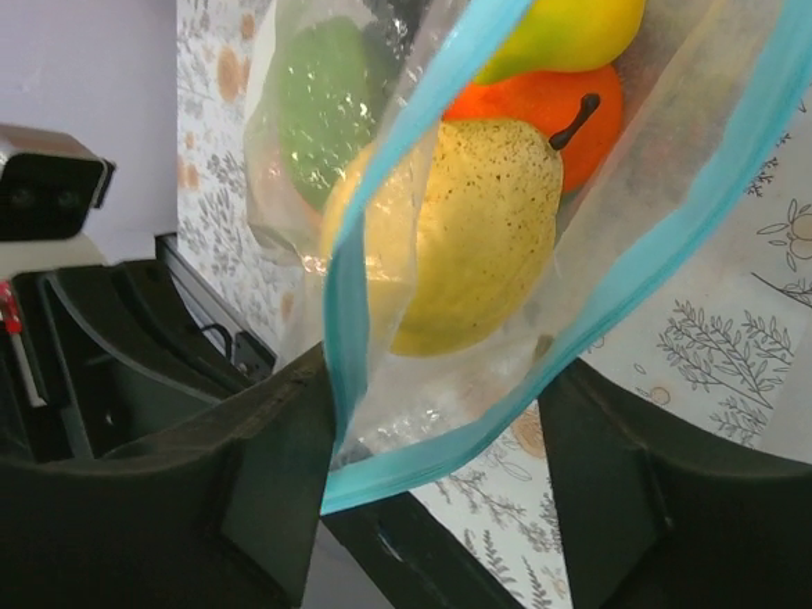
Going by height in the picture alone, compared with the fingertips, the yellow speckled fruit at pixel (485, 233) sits higher.
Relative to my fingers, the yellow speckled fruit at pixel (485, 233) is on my right.
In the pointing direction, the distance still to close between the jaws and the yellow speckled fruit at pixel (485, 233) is 1.1 inches.
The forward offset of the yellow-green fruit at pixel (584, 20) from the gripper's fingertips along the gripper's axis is 3.3 inches.
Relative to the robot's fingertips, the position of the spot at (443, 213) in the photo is higher.
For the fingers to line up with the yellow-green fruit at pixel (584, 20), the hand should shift 1.7 inches right.
